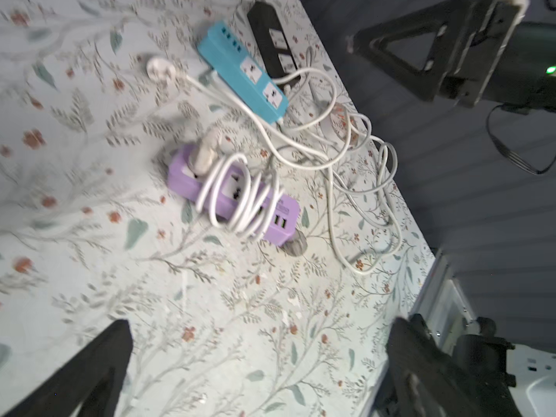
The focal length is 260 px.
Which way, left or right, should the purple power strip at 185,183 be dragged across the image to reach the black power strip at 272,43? Right
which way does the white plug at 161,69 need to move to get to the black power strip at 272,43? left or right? Right
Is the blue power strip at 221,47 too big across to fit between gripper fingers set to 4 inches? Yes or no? No
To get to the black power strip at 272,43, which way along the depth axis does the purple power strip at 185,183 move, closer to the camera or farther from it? Farther
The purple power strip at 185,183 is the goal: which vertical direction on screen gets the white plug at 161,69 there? Down
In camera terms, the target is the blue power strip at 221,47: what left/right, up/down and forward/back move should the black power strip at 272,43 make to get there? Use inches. Left 3.1 inches, down 2.2 inches, back 3.8 inches
